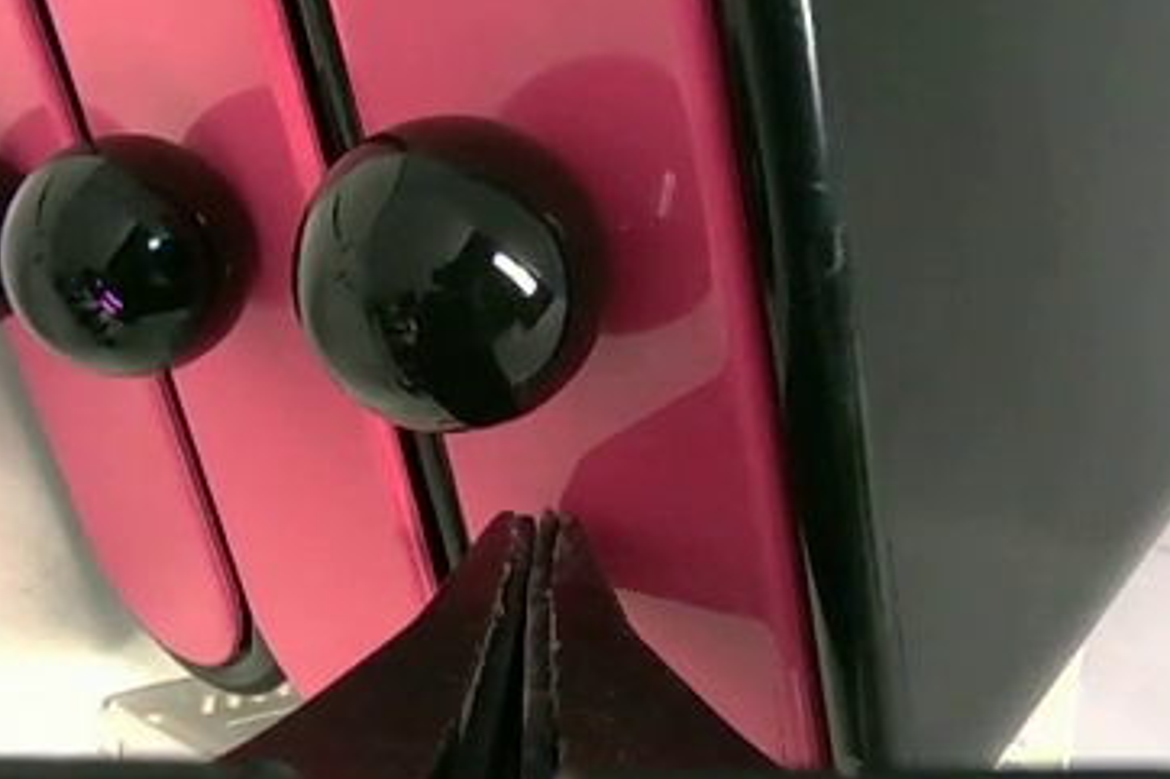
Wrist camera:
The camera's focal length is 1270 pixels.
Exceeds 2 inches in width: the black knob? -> nope
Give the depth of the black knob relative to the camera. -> 4.5 inches
